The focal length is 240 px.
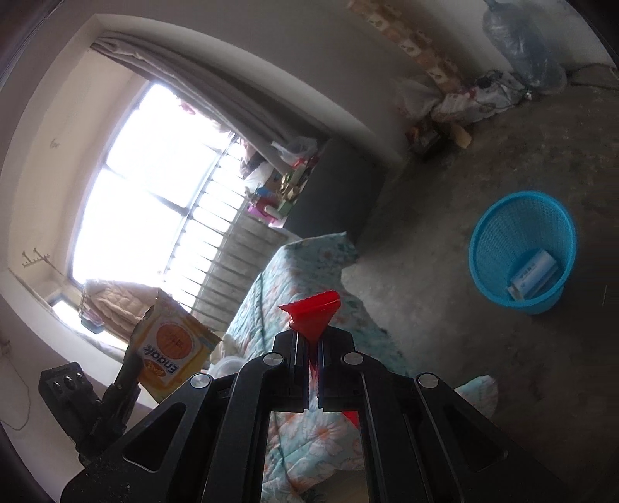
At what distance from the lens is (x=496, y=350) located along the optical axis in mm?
442

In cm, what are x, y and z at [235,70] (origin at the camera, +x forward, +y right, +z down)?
(100.4, -46.6, -105.4)

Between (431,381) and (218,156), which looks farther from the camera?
(218,156)

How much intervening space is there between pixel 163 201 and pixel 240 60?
184.1cm

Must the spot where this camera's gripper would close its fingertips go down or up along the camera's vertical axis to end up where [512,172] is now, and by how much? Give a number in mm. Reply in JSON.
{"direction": "up", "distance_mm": 317}

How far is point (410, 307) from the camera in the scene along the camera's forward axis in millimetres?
768

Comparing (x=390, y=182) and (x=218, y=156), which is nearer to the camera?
(x=390, y=182)

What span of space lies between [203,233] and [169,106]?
1.570m

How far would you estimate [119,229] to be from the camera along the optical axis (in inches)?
79.35

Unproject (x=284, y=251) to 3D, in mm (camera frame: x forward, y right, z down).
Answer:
(634, -87, -7)

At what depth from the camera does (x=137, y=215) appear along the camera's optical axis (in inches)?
81.67

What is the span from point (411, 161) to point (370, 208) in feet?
1.158

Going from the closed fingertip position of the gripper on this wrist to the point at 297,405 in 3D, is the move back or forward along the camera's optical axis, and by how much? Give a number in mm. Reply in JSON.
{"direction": "back", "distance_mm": 61}

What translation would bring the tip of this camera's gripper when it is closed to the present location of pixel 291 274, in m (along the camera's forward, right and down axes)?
(0.385, -0.056, 0.007)

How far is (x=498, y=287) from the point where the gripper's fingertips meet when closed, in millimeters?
518

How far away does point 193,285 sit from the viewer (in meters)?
2.346

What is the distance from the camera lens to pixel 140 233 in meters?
2.108

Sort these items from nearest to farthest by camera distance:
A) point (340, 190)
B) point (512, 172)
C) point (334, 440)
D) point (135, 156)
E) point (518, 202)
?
point (334, 440)
point (518, 202)
point (512, 172)
point (340, 190)
point (135, 156)

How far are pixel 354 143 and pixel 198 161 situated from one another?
1.792 m

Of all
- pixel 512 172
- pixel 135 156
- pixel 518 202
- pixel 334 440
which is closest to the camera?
pixel 334 440

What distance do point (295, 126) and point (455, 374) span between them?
4.804 ft

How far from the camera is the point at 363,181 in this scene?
125.2cm

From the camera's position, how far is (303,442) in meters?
0.212

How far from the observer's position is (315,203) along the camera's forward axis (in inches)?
45.53

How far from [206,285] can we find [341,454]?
2.534 meters

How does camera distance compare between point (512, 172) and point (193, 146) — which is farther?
point (193, 146)

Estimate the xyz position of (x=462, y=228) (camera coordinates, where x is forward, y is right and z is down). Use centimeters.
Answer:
(71.1, 50.3, -8.8)
